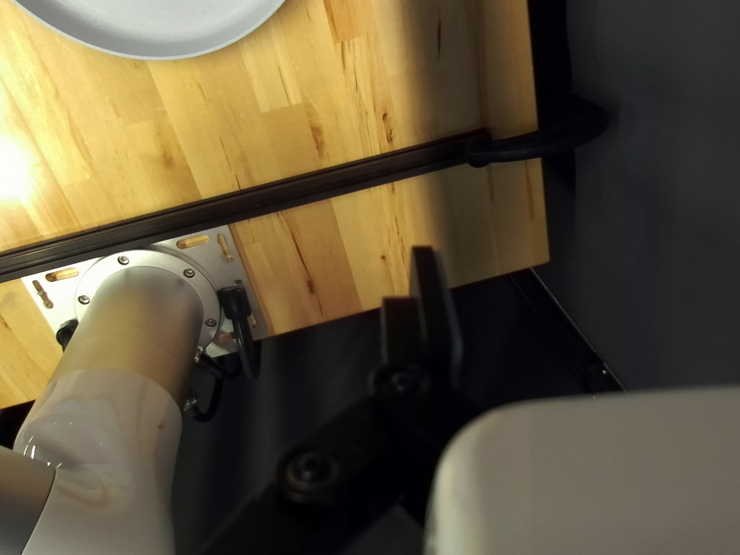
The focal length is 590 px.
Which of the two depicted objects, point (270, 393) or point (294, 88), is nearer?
point (294, 88)

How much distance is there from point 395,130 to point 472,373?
0.407m

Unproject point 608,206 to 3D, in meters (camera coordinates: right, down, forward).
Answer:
(0.242, -0.072, 0.600)

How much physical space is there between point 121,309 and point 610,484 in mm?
432

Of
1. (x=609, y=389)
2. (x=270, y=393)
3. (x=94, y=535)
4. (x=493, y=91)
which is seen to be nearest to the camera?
(x=94, y=535)

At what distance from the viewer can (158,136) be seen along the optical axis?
473 mm

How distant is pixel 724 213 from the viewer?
0.432m

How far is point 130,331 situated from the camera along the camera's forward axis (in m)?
0.420

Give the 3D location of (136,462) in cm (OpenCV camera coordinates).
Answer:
(-13.4, 10.7, 33.6)

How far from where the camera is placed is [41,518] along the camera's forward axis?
280 mm

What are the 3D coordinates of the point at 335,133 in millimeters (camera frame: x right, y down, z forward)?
(-29, -120, 491)

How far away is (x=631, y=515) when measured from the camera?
0.064 metres

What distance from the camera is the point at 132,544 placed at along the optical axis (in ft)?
0.988

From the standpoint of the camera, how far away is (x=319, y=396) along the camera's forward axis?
0.784 metres

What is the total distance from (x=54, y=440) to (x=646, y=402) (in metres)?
0.341

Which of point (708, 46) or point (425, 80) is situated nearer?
point (708, 46)

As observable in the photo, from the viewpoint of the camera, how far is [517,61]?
0.479 meters

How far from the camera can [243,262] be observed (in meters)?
0.535

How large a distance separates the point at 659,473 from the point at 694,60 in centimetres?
43.6

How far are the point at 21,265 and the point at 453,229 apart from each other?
381 millimetres

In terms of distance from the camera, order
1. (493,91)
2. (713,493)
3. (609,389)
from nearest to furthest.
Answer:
(713,493)
(493,91)
(609,389)

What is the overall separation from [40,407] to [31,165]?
0.666ft
